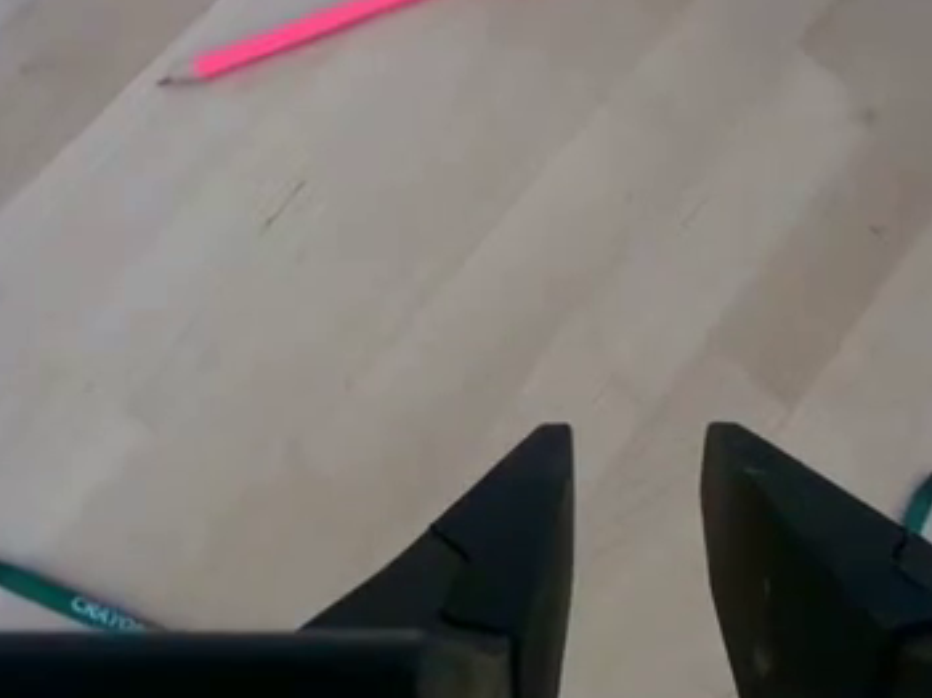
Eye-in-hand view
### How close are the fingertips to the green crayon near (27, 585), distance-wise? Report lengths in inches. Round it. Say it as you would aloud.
eleven inches

